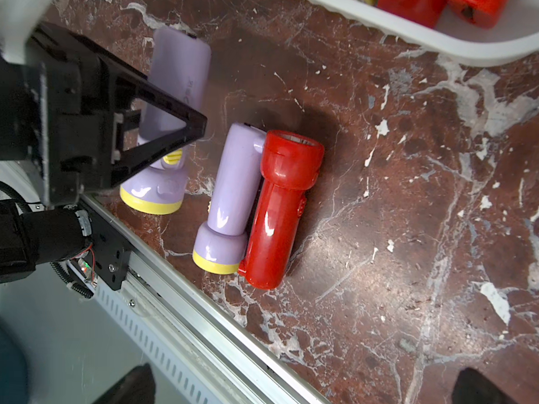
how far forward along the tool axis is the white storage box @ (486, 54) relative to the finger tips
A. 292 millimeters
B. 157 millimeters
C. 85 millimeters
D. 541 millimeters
C.
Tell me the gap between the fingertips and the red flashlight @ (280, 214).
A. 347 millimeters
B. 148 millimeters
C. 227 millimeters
B.
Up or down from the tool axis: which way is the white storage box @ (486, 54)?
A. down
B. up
B.
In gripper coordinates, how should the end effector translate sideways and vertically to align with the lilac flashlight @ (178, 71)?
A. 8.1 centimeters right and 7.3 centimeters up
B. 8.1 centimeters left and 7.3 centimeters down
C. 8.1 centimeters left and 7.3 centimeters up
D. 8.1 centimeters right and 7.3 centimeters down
C.
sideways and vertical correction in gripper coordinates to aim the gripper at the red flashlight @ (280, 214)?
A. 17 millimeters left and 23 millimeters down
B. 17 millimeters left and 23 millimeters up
A.
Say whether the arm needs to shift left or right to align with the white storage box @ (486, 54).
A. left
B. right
B.
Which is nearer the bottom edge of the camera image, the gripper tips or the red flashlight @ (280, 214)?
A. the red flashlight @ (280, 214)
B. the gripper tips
B.
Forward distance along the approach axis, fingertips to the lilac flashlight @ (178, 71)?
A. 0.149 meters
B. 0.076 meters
A.
